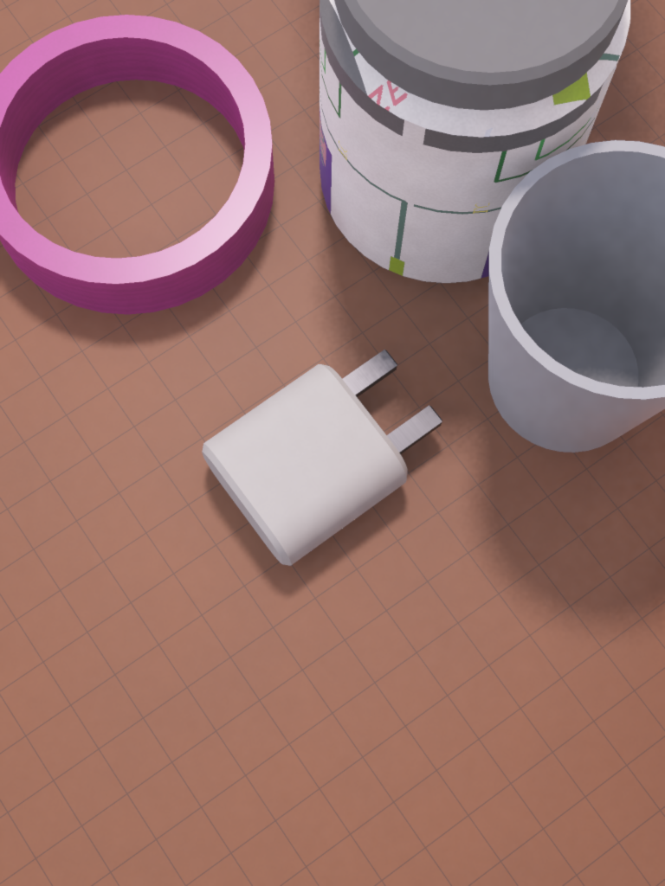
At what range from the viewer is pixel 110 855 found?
0.352m

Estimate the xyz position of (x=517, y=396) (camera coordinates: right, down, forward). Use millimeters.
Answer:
(51, -13, 350)

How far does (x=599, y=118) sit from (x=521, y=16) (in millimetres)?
130

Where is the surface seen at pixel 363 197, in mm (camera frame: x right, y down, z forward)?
(9, -71, 363)

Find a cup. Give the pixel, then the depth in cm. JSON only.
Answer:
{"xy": [580, 297], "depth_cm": 38.8}

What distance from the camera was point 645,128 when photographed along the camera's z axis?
41.8 centimetres

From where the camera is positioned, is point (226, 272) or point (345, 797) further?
point (226, 272)

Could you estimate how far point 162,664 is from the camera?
0.367 m

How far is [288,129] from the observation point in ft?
1.366

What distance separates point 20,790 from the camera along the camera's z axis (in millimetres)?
356

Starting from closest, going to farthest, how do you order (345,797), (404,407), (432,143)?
(432,143)
(345,797)
(404,407)

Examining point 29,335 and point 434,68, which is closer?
point 434,68

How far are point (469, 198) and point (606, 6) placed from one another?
6.3 centimetres

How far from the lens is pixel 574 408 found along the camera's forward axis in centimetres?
32.6

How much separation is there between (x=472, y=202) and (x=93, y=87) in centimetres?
15.0

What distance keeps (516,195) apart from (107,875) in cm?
21.5

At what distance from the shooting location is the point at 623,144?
323 millimetres

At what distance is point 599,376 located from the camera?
389 mm
